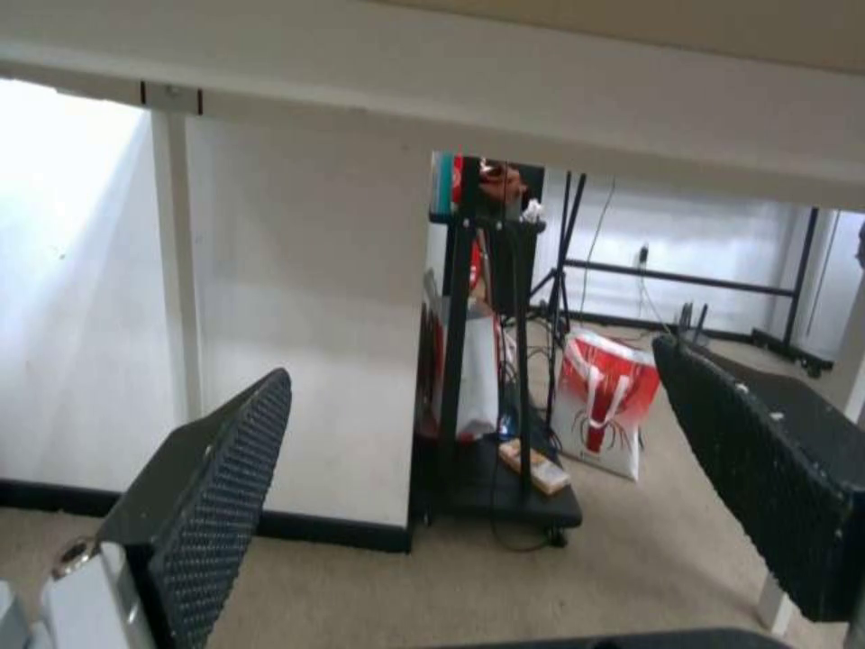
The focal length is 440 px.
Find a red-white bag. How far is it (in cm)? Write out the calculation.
Location: (608, 379)
Edge pixels: (556, 393), (645, 412)
Apparent size = sqrt((645 - 556)^2 + (412 - 393)^2) = 91 px
Physical size ≈ 26.3 cm
Distance from the camera = focal length * physical size / apparent size = 440 * 26.3 / 91 = 127.2 cm
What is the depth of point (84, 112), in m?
0.785
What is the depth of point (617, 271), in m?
2.769
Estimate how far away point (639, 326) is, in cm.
300.9
